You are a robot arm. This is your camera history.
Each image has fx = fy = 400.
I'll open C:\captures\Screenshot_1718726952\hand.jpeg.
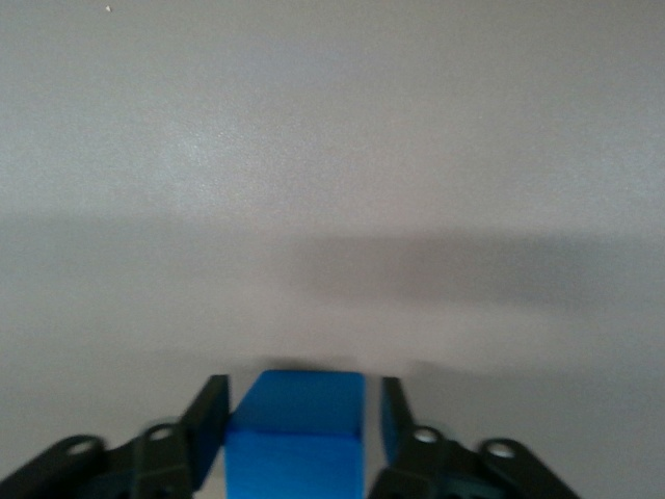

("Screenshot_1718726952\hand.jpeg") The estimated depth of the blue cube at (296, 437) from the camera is 132 millimetres.
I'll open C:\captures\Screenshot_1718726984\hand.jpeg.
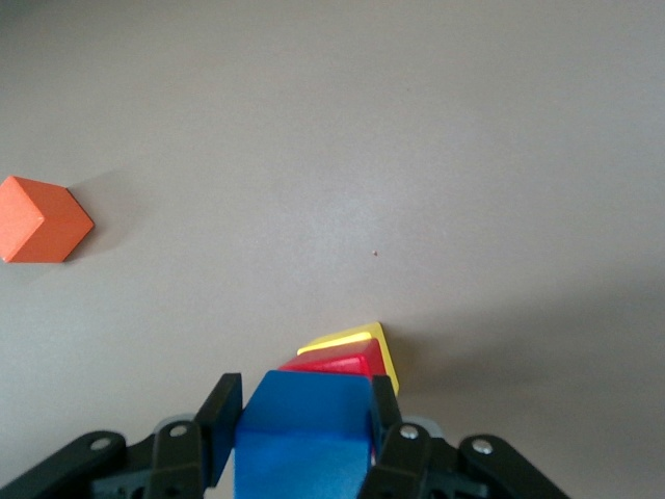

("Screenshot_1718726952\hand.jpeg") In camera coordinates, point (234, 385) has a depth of 185 millimetres.
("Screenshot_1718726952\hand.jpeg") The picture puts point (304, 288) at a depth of 176 millimetres.
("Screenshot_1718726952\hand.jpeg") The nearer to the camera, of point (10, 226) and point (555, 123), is point (555, 123).
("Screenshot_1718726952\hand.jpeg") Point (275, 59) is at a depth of 166 millimetres.
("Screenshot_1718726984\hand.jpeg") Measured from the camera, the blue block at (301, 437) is 138 millimetres away.
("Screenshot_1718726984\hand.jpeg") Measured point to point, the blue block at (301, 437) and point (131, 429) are 265 millimetres apart.
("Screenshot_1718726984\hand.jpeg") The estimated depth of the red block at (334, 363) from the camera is 199 millimetres.
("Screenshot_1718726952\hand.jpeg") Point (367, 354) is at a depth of 177 millimetres.
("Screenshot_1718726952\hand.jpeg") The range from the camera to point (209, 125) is 172 millimetres.
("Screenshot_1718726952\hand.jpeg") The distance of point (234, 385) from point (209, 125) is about 117 millimetres.
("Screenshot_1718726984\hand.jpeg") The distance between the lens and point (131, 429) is 333 millimetres.
